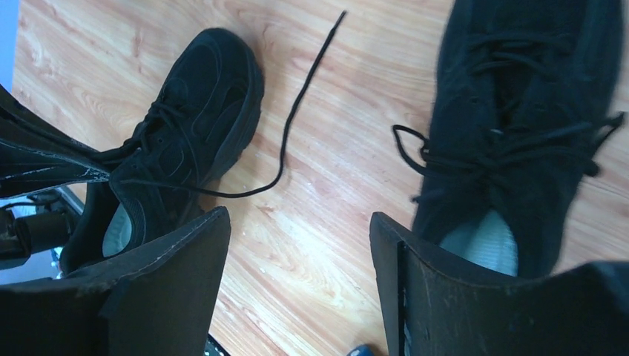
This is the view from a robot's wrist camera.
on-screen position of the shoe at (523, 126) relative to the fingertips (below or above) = above
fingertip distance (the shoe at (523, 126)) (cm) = 12
